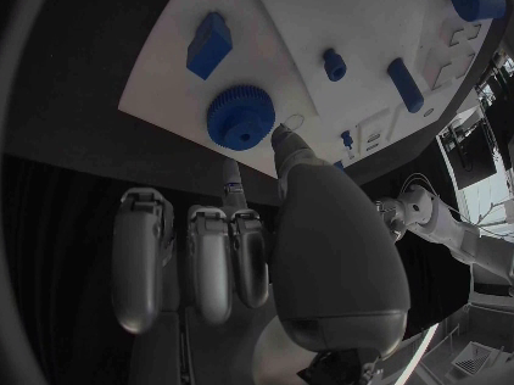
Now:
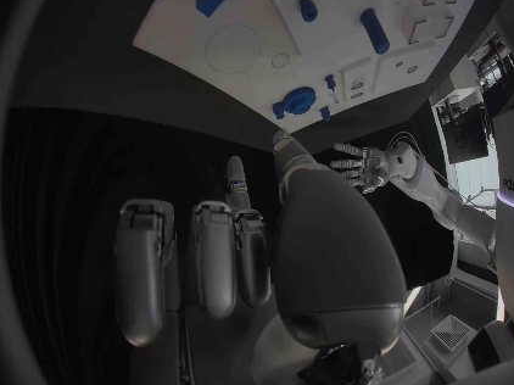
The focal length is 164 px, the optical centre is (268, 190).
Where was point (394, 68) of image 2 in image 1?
[411, 115]
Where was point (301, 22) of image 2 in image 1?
[324, 81]
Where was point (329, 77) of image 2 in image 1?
[345, 133]
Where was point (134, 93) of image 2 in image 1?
[126, 157]
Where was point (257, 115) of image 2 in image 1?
[265, 175]
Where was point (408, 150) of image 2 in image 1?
[424, 194]
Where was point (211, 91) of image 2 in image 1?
[214, 157]
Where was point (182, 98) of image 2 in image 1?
[181, 163]
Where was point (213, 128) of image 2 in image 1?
[218, 190]
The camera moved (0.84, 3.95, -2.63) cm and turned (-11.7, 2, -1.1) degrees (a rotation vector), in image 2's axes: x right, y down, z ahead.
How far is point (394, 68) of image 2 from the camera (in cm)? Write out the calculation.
In image 1: (411, 115)
Lens distortion: too large to triangulate
Depth ≈ 20.8 cm
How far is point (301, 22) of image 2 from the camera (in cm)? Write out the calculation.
In image 1: (324, 81)
Lens distortion: too large to triangulate
Depth ≈ 12.1 cm
